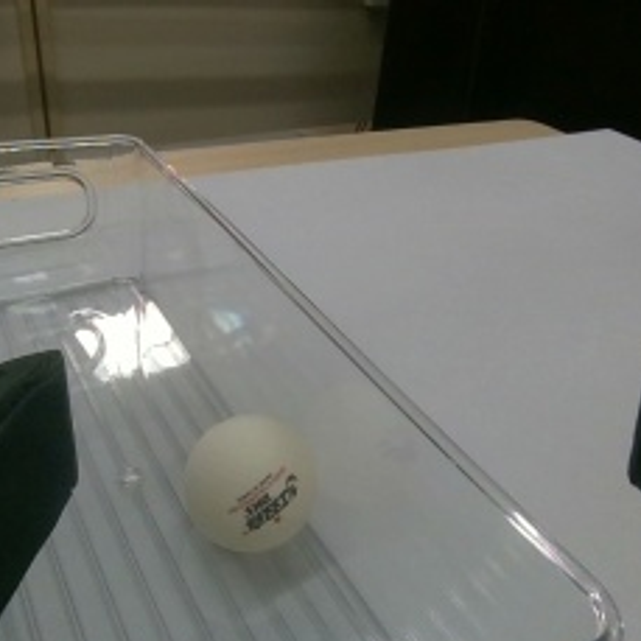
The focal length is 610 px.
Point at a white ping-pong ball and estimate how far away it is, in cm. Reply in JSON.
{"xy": [253, 460], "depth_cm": 17.2}
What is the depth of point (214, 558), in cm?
19.2
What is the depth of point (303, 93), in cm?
173.3
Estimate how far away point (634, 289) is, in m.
0.370
